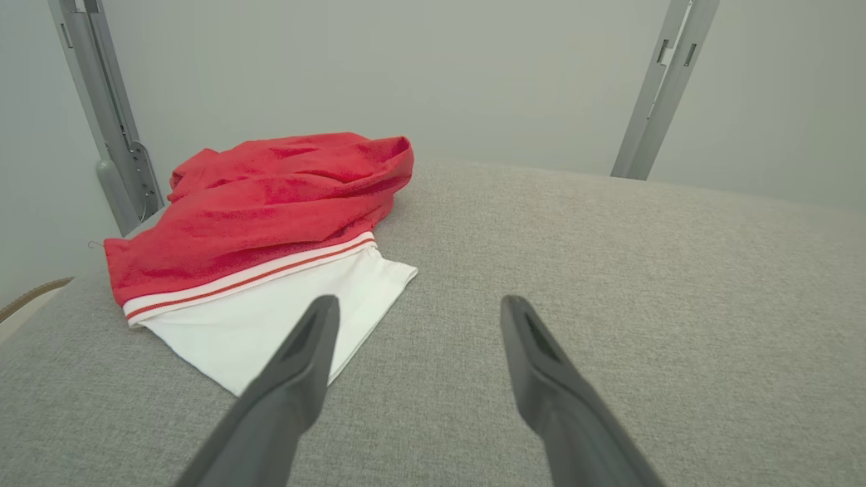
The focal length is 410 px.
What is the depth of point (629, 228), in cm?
35.8
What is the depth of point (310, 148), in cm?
37.8
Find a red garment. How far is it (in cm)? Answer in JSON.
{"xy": [276, 198], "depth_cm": 31.3}
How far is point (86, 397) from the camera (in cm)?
20.6
